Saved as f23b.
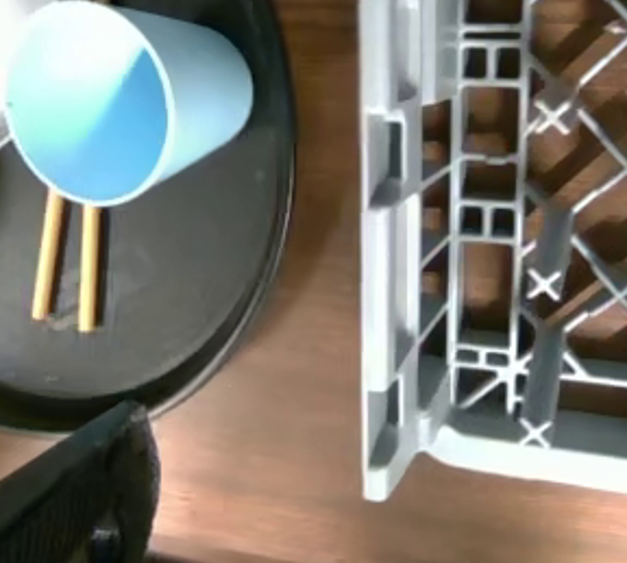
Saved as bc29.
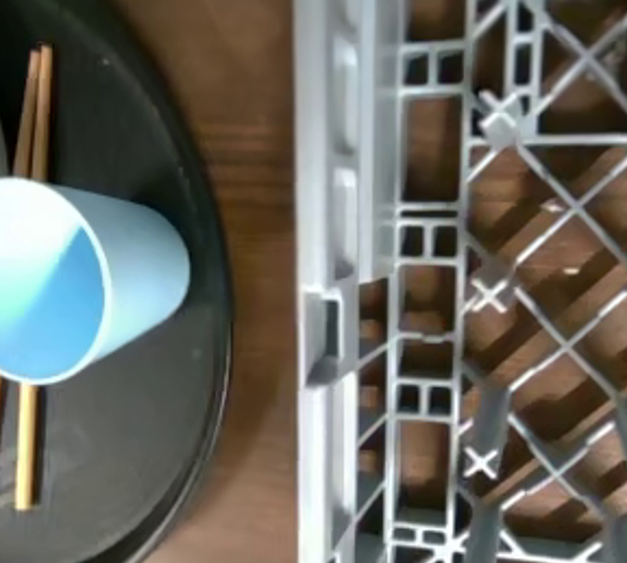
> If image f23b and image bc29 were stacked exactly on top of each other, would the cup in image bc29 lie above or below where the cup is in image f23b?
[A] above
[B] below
[B]
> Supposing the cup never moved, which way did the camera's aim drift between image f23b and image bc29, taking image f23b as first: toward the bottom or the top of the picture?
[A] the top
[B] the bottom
[A]
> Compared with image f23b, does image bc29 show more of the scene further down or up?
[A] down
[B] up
[B]
